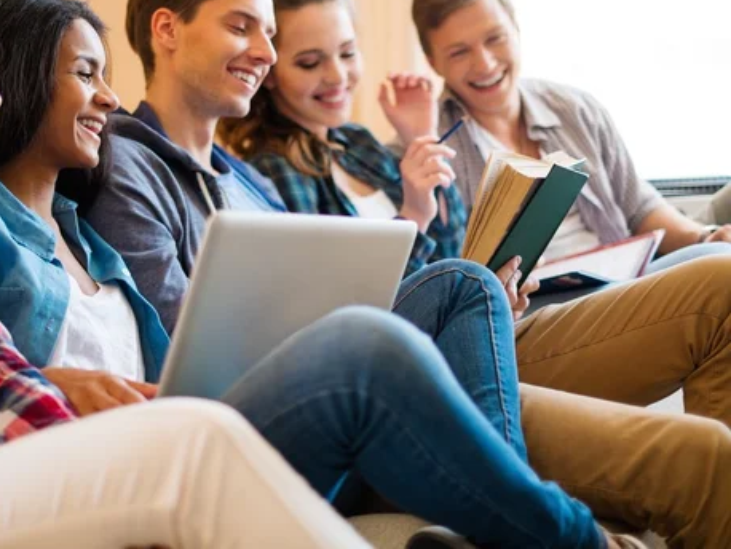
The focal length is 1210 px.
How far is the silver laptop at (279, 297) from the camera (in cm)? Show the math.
Edges: (161, 393), (415, 225)
Real size ≈ 29.3 cm
Size in pixels = √((415 - 161)² + (393 - 225)²) = 305 px
Depth = focal length × real size / size in pixels = 1210 × 29.3 / 305 = 116.2 cm
